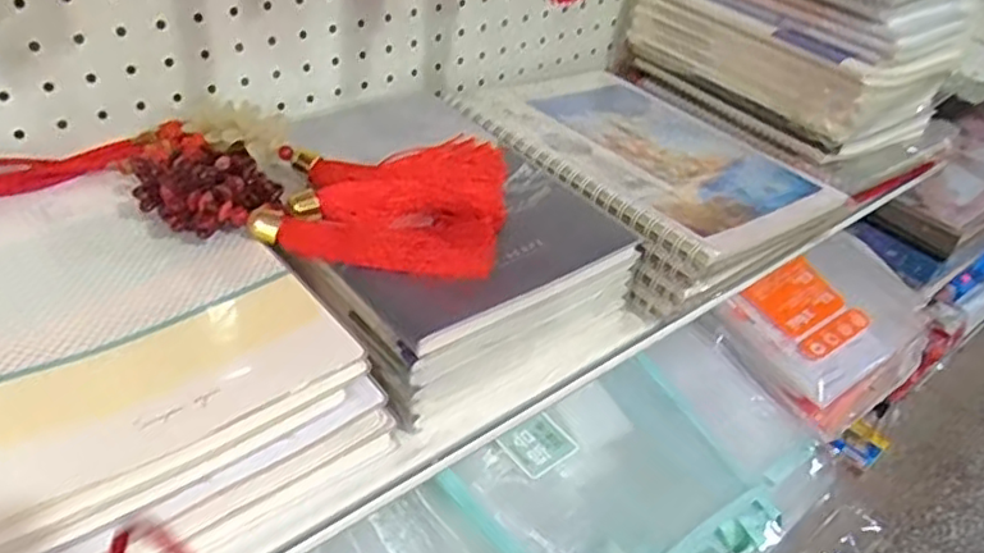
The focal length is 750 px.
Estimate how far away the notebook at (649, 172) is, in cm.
63.1
